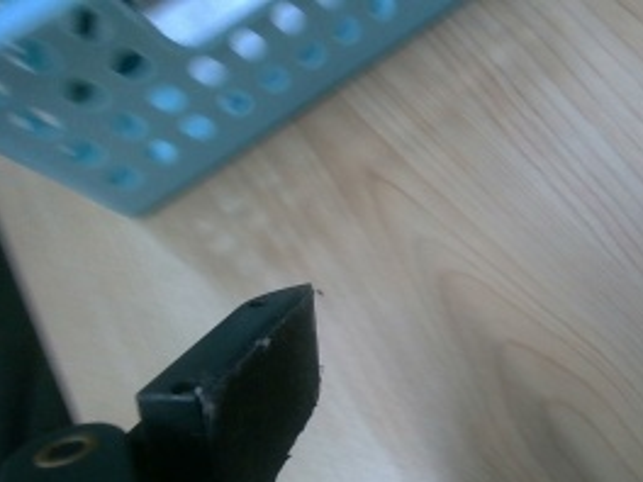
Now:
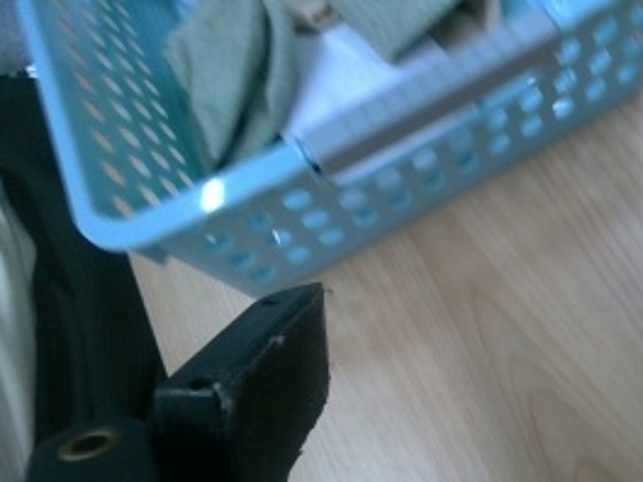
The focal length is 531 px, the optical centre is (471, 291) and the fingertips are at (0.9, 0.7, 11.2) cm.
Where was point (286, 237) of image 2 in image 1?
[133, 122]
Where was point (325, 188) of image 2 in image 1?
[164, 48]
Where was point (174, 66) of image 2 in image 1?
out of view
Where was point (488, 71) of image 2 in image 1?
out of view
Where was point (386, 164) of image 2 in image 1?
[234, 18]
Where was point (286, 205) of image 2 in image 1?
[114, 70]
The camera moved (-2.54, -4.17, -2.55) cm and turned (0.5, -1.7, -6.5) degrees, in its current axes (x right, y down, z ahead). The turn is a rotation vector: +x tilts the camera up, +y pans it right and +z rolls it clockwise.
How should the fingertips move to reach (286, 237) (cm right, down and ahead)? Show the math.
Same point in image 1: (133, 122)
Lens distortion: small
Corrected for the turn = (133, 122) rotated by (-0.5, 1.7, 6.5) degrees = (176, 95)
Shift in y = 95 - 237 = -142 px
Pixels from centre = 95 - 291 = -196 px
Depth = (focal length * move down - pixels from centre * move ahead) / shift = (531 * (-4.17) - (-196) * (-2.55)) / (-142) = (-2214.27 - 499.8) / (-142) = -2714.07 / (-142) = 19.1 cm
Right of the camera = (x - centre x) * depth / focal length = (286 - 471) * 19.1 / 531 = -6.7 cm
Down from the camera = (y - centre y) * depth / focal length = (237 - 291) * 19.1 / 531 = -1.9 cm
Offset = (right, down, depth) - fingertips = (-6.7, -1.9, 19.1) - (0.9, 0.7, 11.2) = (-7.6, -2.6, 7.9) cm
If I closed now, would that point be between the fingertips? no
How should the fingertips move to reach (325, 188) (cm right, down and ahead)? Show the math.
Same point in image 1: (164, 48)
Lens distortion: small
Corrected for the turn = (164, 48) rotated by (-0.5, 1.7, 6.5) degrees = (214, 26)
Shift in y = 26 - 188 = -162 px
Pixels from centre = 26 - 291 = -265 px
Depth = (focal length * move down - pixels from centre * move ahead) / shift = (531 * (-4.17) - (-265) * (-2.55)) / (-162) = (-2214.27 - 675.75) / (-162) = -2890.02 / (-162) = 17.8 cm
Right of the camera = (x - centre x) * depth / focal length = (325 - 471) * 17.8 / 531 = -4.9 cm
Down from the camera = (y - centre y) * depth / focal length = (188 - 291) * 17.8 / 531 = -3.5 cm
Offset = (right, down, depth) - fingertips = (-4.9, -3.5, 17.8) - (0.9, 0.7, 11.2) = (-5.8, -4.2, 6.6) cm
If I closed now, would that point be between the fingertips? no
